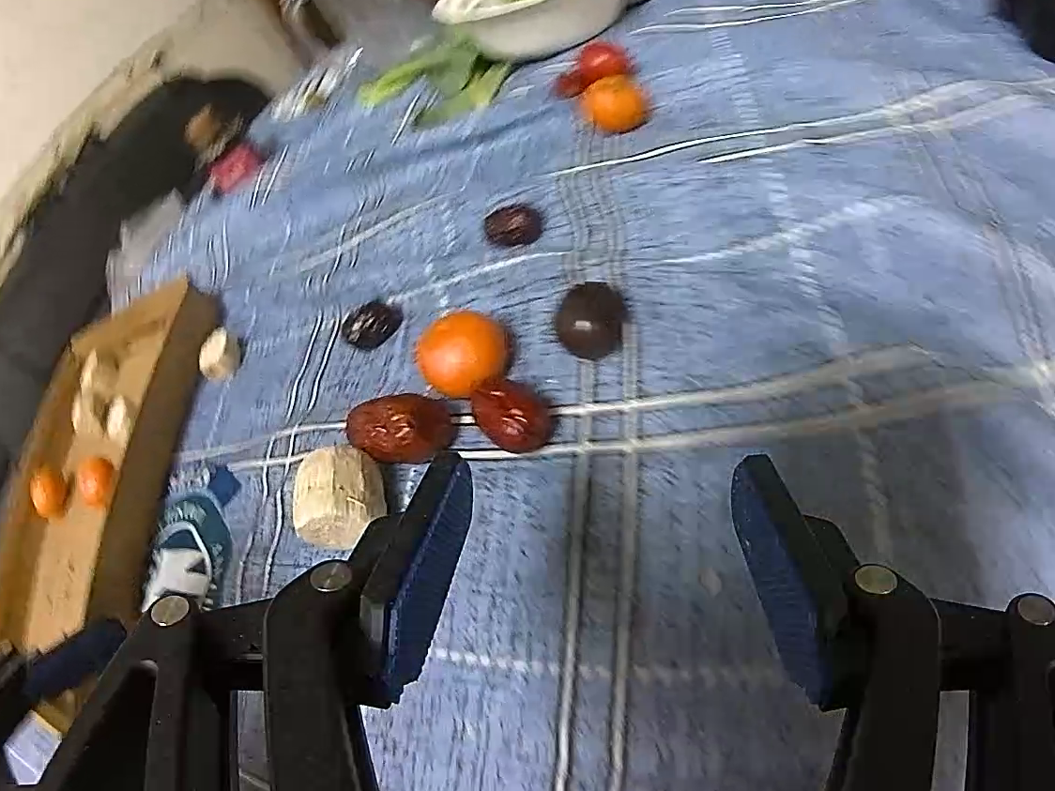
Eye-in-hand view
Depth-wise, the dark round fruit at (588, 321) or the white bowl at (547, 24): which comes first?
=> The dark round fruit is closest.
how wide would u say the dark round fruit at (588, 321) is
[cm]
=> 2.3 centimeters, roughly.
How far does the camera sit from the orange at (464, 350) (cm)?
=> 20.3 centimeters, roughly.
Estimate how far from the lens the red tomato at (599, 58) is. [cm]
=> Close to 31.3 centimeters.
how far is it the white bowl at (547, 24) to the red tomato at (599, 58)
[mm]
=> 67 millimeters
